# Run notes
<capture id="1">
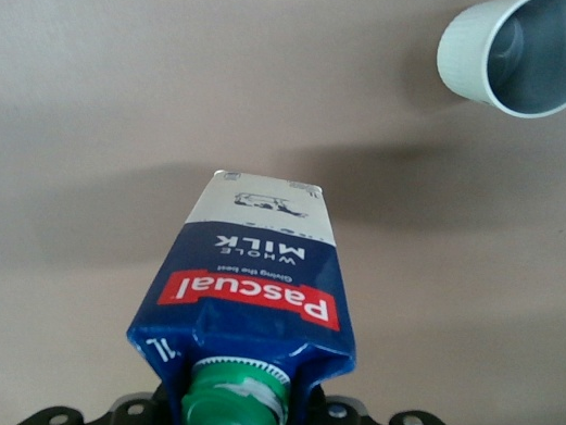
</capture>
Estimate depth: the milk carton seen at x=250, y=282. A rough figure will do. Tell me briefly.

Roughly 14 centimeters.

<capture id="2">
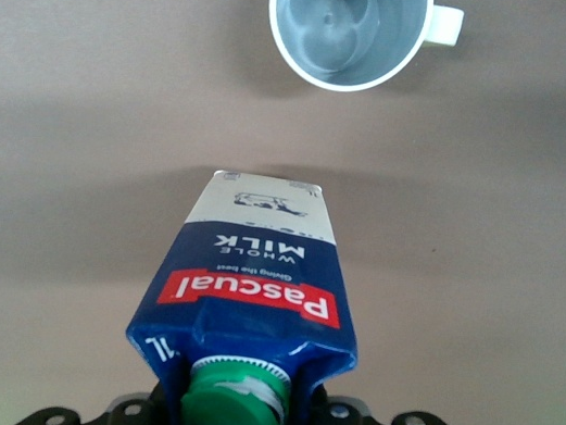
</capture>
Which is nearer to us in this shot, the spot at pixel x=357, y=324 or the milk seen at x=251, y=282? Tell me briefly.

Going with the milk seen at x=251, y=282.

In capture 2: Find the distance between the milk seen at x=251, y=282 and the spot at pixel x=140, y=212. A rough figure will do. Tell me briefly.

My estimate is 24 centimeters.

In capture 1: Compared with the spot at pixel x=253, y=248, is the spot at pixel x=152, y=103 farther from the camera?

Yes.

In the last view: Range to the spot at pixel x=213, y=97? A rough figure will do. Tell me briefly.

33 centimeters from the camera.

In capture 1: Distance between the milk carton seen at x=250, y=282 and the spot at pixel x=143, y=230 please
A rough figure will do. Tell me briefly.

My estimate is 32 centimeters.

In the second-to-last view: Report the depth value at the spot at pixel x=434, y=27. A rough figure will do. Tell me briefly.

It's about 37 centimeters away.

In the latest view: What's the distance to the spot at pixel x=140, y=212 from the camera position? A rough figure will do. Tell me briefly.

Maybe 36 centimeters.

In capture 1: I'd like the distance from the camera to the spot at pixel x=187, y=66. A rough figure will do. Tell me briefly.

37 centimeters, roughly.

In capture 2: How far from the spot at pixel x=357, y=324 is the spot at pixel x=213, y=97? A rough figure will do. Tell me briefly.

Around 24 centimeters, point to point.

